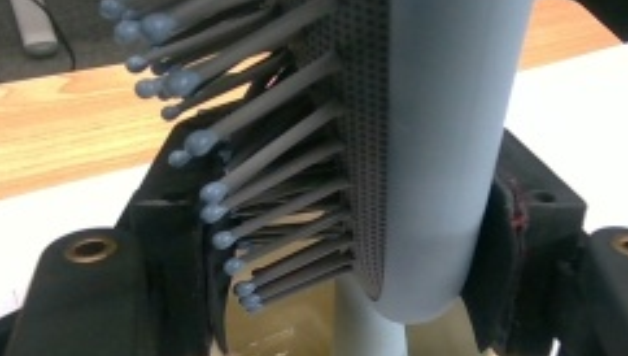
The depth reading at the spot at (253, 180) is 8.5 cm.
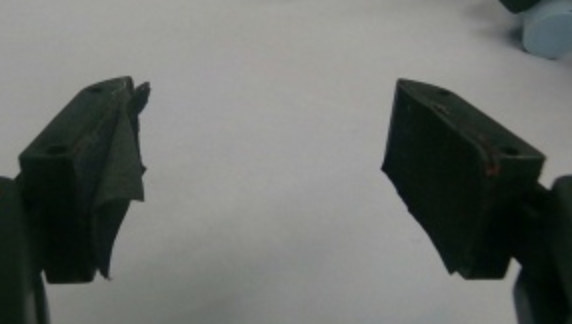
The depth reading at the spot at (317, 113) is 19.8 cm.
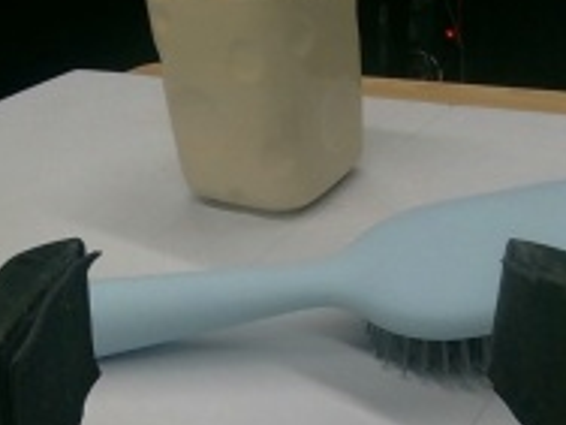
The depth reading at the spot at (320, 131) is 31.6 cm.
